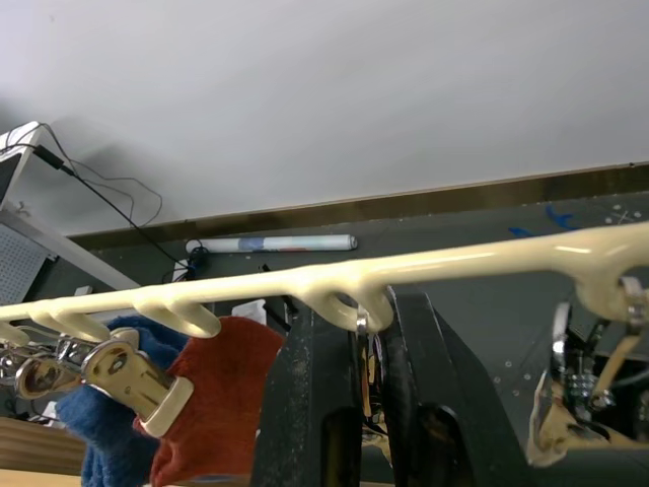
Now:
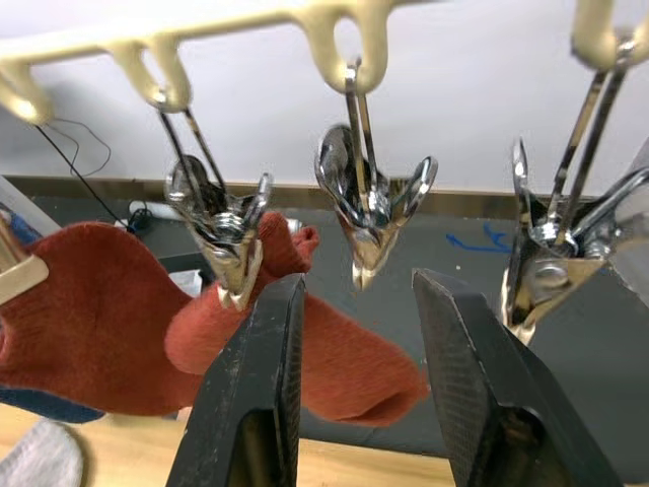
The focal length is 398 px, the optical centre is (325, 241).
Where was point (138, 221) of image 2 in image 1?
[196, 260]
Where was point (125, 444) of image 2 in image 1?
out of view
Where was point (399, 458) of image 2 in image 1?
out of view
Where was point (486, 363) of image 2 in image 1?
on the gripper
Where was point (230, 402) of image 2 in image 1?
on the gripper
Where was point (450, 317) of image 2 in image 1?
on the gripper
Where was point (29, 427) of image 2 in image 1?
out of view
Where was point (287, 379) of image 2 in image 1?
on the gripper
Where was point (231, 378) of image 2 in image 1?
on the gripper
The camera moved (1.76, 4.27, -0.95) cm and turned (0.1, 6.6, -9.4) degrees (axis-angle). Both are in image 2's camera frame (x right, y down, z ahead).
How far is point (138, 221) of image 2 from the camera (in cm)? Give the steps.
Same point in image 1: (196, 260)
Lens distortion: small
Without the rotation = (196, 260) rotated by (-0.1, -6.6, 9.4) degrees = (142, 235)
Parallax in y = 235 − 221 = 14 px
Pixels from centre = 235 − 241 = -6 px
Depth = (focal length × move down − pixels from centre × move ahead) / parallax = (398 × 4.27 − (-6) × (-0.95)) / 14 = (1699.46 − 5.7) / 14 = 1693.76 / 14 = 121.0 cm
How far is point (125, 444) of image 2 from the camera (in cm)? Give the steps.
Same point in image 1: out of view, so can't triangulate
Estimated depth ≈ 28.7 cm
